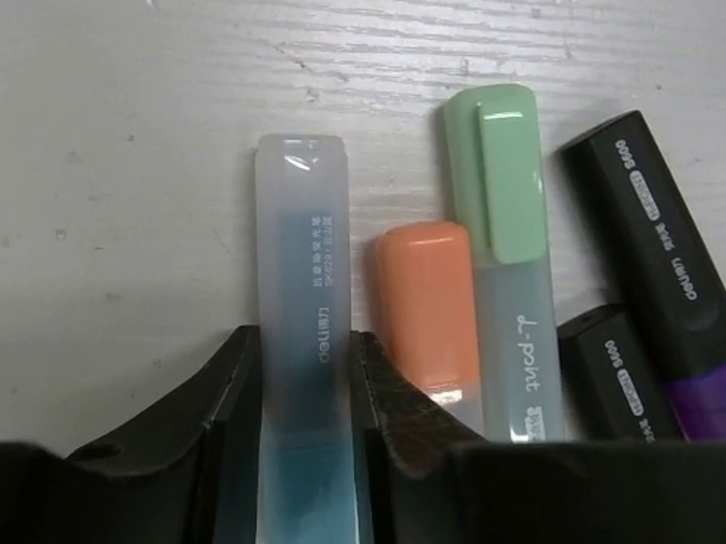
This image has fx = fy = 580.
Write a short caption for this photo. A black gripper holds a translucent blue highlighter beside several other capped markers on a pale surface.
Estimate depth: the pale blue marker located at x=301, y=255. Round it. 13 centimetres.
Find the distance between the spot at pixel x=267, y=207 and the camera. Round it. 13 centimetres.
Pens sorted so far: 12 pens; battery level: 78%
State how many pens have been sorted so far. 12 pens
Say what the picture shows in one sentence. The picture shows a close view of capped highlighters on a light surface, with a translucent blue one between the jaws of a black gripper.
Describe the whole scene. A black gripper at the bottom of the view has its jaws on either side of a translucent blue highlighter. To the right lie a marker with an orange cap, one with a green cap and two with black caps. They all rest on a whitish surface with faint grain and small marks.
